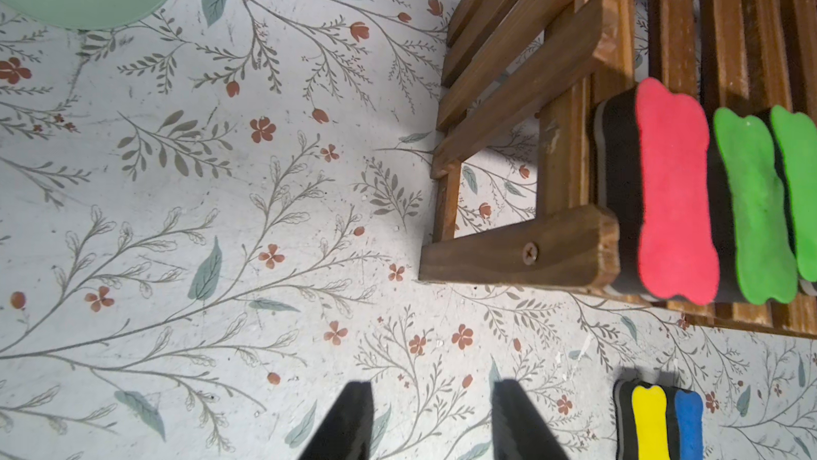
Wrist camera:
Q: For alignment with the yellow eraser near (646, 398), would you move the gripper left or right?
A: For the yellow eraser near (646, 398), it's right.
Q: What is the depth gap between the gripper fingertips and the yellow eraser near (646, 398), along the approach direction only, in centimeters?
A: About 12.3cm.
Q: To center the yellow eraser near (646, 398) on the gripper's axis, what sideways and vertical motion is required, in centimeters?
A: The gripper should go 18.0cm right and 17.6cm down.
